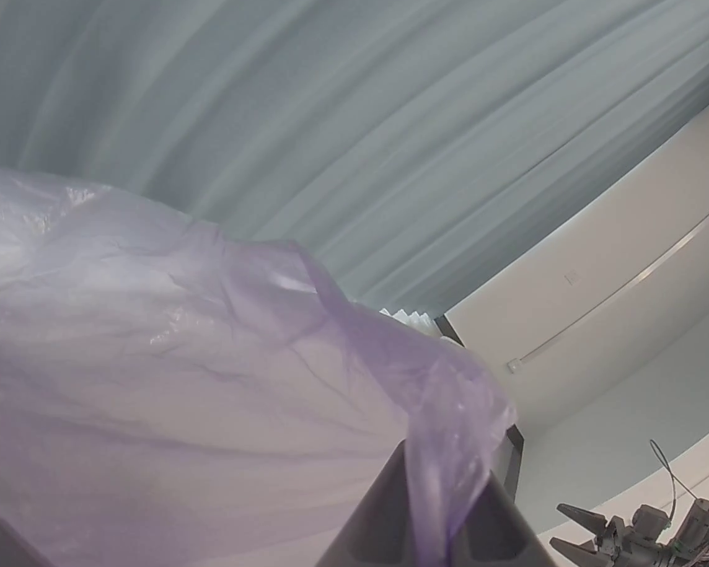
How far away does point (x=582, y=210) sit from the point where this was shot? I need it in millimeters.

roughly 1790 mm

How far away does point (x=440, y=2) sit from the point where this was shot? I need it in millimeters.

roughly 409 mm

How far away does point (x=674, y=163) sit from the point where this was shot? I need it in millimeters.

roughly 1418 mm

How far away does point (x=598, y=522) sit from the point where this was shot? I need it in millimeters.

roughly 289 mm

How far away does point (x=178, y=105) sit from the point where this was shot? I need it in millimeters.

roughly 466 mm

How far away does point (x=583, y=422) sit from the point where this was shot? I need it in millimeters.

roughly 1453 mm

